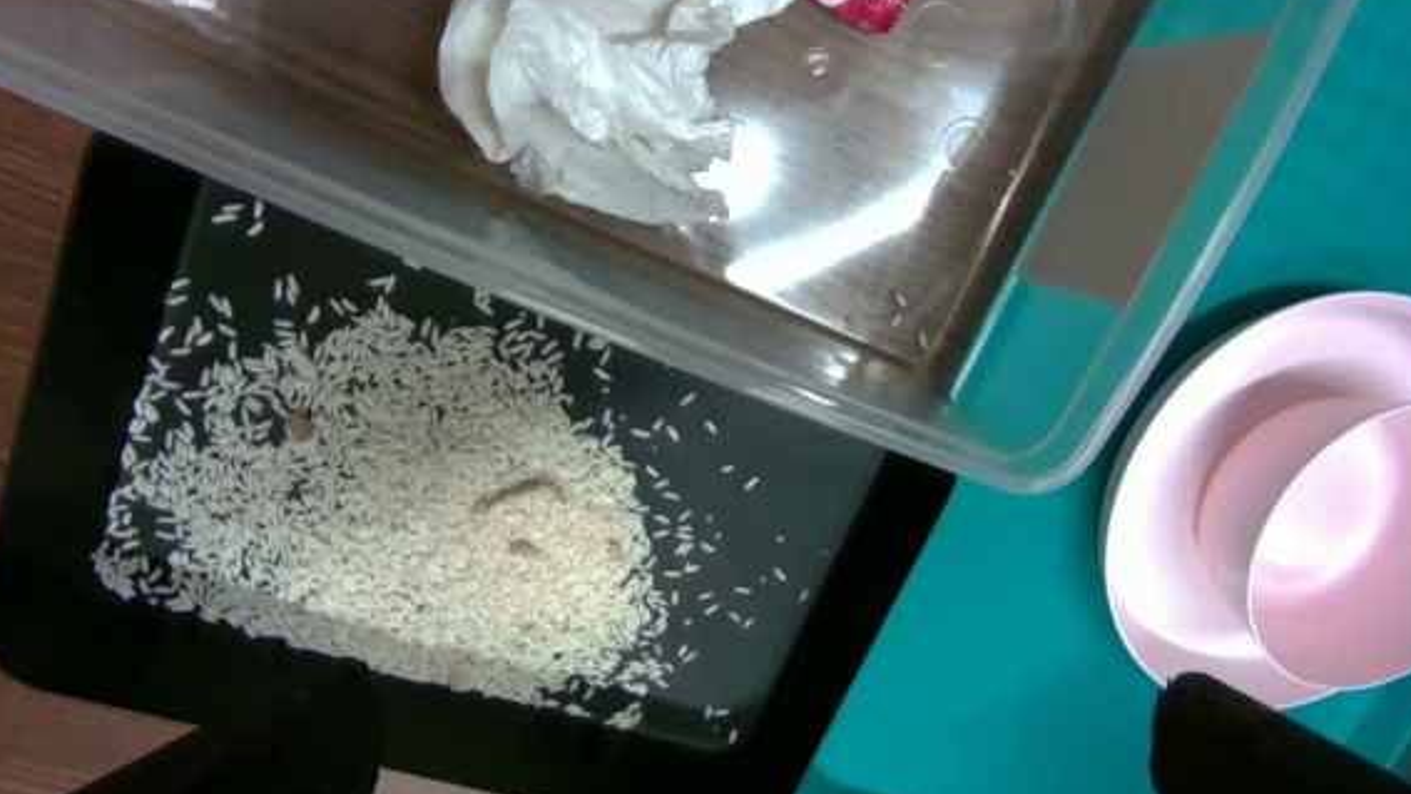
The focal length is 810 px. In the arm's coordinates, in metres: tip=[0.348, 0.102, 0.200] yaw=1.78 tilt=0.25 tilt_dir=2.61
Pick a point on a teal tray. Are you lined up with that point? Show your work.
Teal tray: pixel (986, 742)
Spot straight below the gripper: (672, 360)
Offset right in the image ≈ 0.138 m
Offset up in the image ≈ -0.180 m
Image right, in the arm's axes = (cos(yaw), sin(yaw)) = (cos(1.78), sin(1.78)) = (-0.208, 0.978)
Image up, in the arm's axes = (-sin(yaw), cos(yaw)) = (-0.978, -0.208)
Move = offset right × image right + offset up × image up = 0.138 × (-0.208, 0.978) + (-0.180) × (-0.978, -0.208) = (0.147, 0.172) m
New position = tip + move = (0.348, 0.102) + (0.147, 0.172) = (0.495, 0.274) m
Length of the move = √(0.147² + 0.172²) = 0.226 m
Lined up (within 0.02 m)? 0.226 ≥ 0.02, so no
